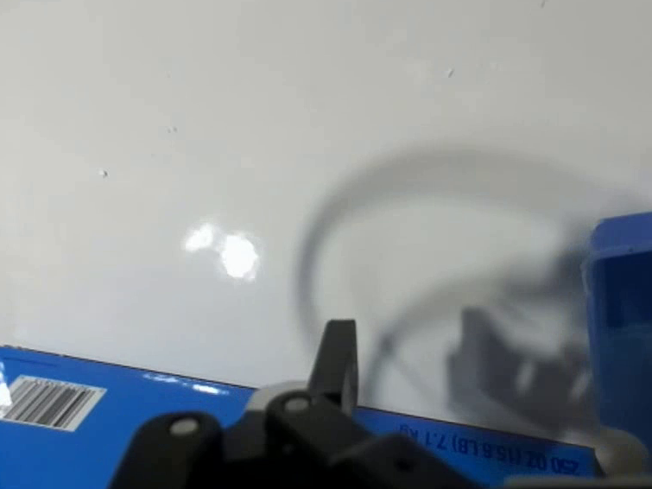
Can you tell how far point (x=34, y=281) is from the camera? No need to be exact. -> Measured from the camera, point (x=34, y=281) is 0.30 m away.
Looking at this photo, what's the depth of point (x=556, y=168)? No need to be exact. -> From the viewpoint of this photo, point (x=556, y=168) is 0.22 m away.
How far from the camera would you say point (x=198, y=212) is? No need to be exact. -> Point (x=198, y=212) has a depth from the camera of 0.26 m.
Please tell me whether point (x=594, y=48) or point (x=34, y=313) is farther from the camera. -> Ranking point (x=594, y=48) and point (x=34, y=313) by depth, the farther comes out as point (x=34, y=313).
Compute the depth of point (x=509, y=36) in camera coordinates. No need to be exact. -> The camera depth at point (x=509, y=36) is 0.20 m.
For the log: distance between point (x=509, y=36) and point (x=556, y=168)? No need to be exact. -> The 3D distance between point (x=509, y=36) and point (x=556, y=168) comes to 0.05 m.
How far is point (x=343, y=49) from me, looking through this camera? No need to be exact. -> The image puts point (x=343, y=49) at a depth of 0.22 m.
